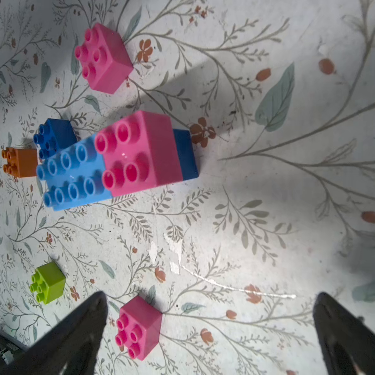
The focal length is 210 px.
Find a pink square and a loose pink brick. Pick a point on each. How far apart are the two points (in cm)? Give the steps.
Pink square: at (139, 152), depth ≈ 9.3 cm
Loose pink brick: at (139, 327), depth ≈ 17.0 cm
Gap in the image plane ≈ 12.5 cm
Depth gap = 17.0 - 9.3 = 7.7 cm
Straight-line distance = √(gap in the image plane² + depth gap²) = √(12.5² + 7.7²) = 14.7 cm
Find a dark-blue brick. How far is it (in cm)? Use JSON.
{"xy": [186, 155], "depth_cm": 13.9}
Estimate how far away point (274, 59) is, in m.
0.114
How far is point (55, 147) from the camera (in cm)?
20.0
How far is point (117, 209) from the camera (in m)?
0.195
